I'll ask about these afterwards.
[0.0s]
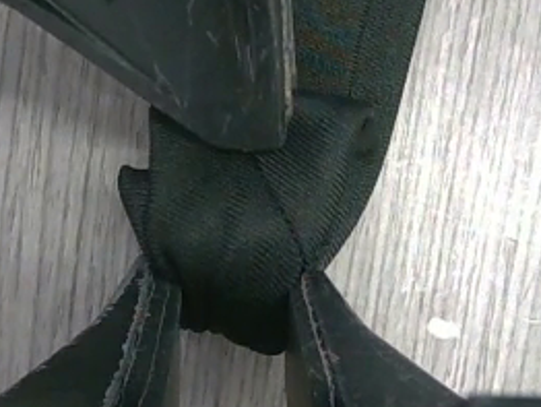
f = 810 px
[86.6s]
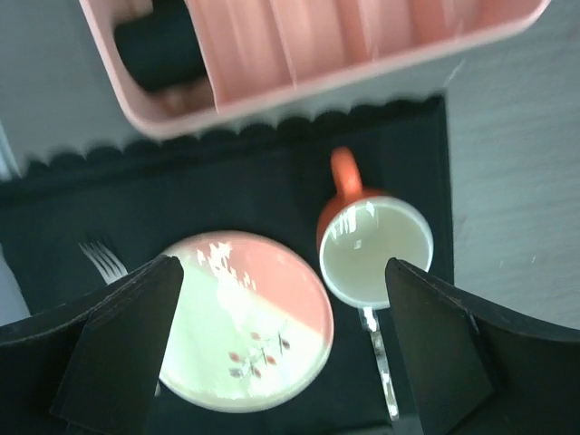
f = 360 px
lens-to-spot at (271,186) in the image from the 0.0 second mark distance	5.6 inches
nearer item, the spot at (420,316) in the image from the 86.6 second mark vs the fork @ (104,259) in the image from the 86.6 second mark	the spot at (420,316) in the image from the 86.6 second mark
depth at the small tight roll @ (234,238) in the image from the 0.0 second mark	5.5 inches
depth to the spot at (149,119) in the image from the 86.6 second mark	10.8 inches
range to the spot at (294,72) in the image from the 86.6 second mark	12.8 inches
